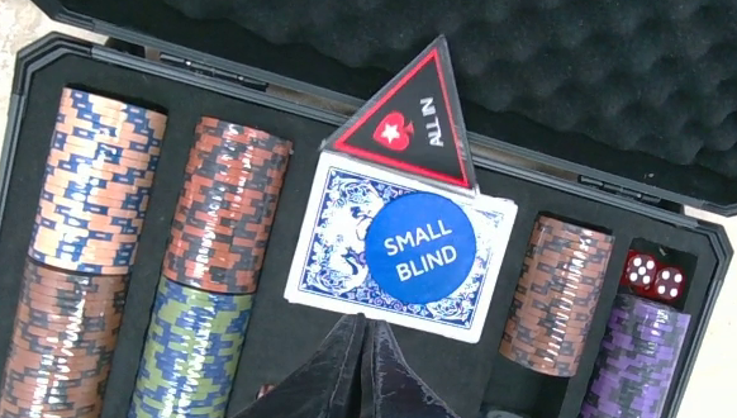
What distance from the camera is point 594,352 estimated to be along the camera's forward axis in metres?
0.259

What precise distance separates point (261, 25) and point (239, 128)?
45 mm

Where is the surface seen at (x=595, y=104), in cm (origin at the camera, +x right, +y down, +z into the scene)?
(10.1, -4.6, 24.0)

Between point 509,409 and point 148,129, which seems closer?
point 148,129

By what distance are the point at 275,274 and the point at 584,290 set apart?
0.449 ft

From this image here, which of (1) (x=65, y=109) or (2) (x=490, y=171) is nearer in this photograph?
(1) (x=65, y=109)

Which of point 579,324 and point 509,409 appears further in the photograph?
point 509,409

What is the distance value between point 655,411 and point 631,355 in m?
0.031

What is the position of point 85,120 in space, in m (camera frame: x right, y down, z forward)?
(-0.105, -0.032, 0.209)

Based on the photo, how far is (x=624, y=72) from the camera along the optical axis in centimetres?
22.8

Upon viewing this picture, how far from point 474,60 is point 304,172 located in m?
0.085

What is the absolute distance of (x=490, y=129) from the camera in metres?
0.241

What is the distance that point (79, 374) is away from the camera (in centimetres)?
22.1

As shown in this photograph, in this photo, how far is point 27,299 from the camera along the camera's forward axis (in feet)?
0.708

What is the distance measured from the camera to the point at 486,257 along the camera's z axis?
0.243 meters

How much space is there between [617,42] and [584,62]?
1.4 centimetres

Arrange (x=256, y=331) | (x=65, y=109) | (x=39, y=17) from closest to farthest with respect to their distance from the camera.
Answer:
(x=65, y=109), (x=256, y=331), (x=39, y=17)

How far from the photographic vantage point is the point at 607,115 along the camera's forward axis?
0.796 feet

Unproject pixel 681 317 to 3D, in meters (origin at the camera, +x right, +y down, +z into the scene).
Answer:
(0.148, 0.051, 0.247)

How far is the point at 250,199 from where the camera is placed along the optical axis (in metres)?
0.220

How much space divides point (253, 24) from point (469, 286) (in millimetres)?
144

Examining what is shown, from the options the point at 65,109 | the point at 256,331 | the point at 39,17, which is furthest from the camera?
the point at 39,17

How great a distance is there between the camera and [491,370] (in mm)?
273
